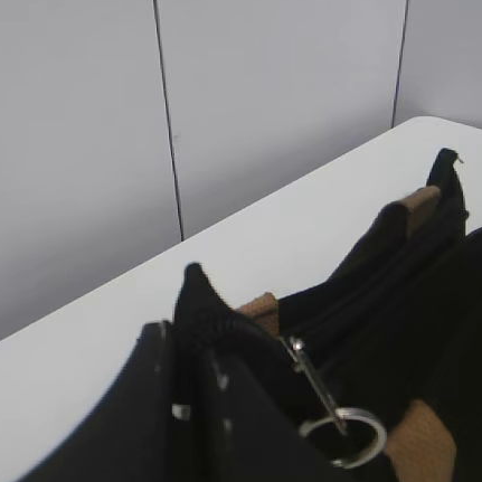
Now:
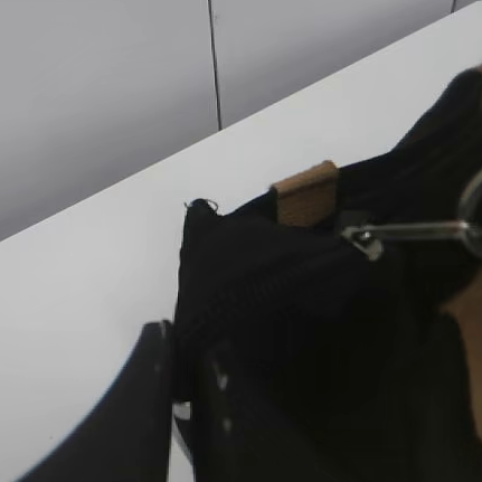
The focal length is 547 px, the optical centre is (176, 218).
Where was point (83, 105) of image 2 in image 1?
[48, 221]
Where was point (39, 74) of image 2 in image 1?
[6, 194]
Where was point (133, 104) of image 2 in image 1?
[98, 218]
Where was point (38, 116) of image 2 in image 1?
[4, 233]
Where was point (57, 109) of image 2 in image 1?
[23, 225]
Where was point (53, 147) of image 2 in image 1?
[18, 261]
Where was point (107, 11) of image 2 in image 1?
[73, 136]
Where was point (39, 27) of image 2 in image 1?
[7, 152]
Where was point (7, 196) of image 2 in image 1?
out of view
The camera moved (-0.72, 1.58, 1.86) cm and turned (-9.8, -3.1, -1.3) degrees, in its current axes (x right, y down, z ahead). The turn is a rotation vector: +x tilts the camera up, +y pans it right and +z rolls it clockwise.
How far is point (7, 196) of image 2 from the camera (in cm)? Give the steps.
Match in image 1: out of view, so can't triangulate
Depth ≈ 57.8 cm
